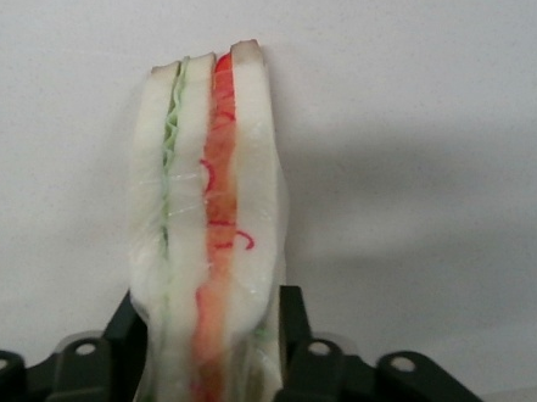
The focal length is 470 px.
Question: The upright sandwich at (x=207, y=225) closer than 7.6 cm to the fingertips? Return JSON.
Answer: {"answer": true}

